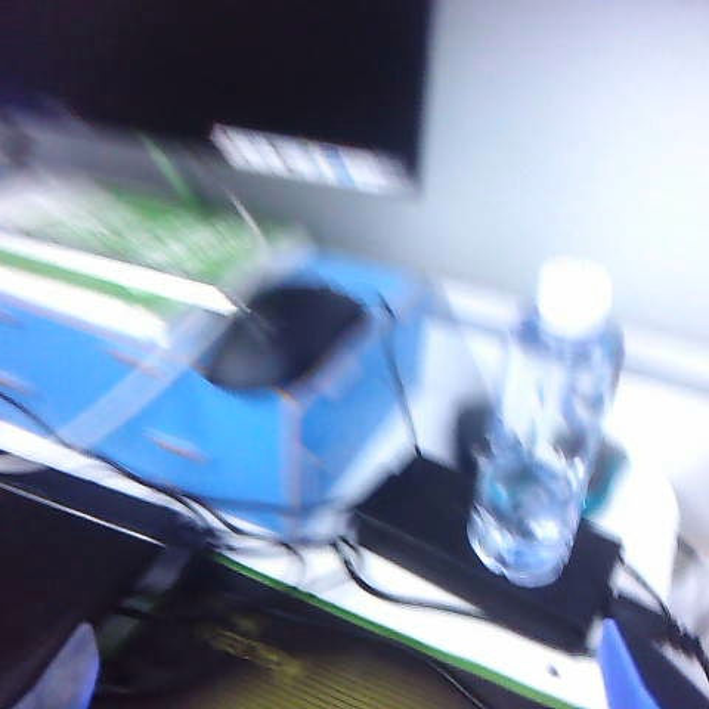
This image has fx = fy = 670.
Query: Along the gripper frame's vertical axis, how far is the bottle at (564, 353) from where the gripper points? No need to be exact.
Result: down by 3 in
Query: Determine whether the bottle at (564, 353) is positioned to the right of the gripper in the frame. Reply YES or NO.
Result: YES
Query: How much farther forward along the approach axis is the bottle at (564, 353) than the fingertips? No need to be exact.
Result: approximately 8 in
